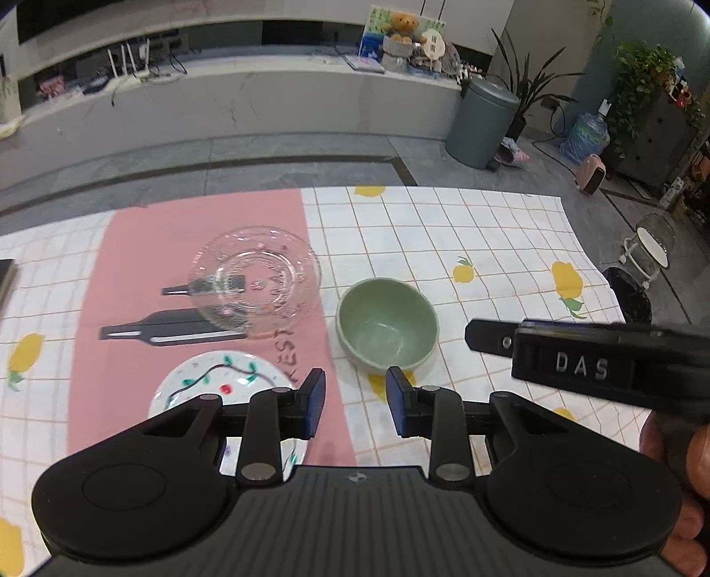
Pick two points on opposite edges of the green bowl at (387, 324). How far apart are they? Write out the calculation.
Actual size ~ 9.8 cm
Opposite edges: (337, 329), (437, 321)
Apparent size = sqrt((437 - 337)**2 + (329 - 321)**2) = 100 px
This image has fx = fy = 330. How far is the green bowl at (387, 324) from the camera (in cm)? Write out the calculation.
Distance from the camera = focal length * actual size / apparent size = 330 * 9.8 / 100 = 32.3 cm
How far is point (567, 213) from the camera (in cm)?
144.1
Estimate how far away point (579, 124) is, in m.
1.748
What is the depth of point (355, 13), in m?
1.101
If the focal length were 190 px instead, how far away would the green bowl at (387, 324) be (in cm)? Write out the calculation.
Distance from the camera = focal length * actual size / apparent size = 190 * 9.8 / 100 = 18.6 cm
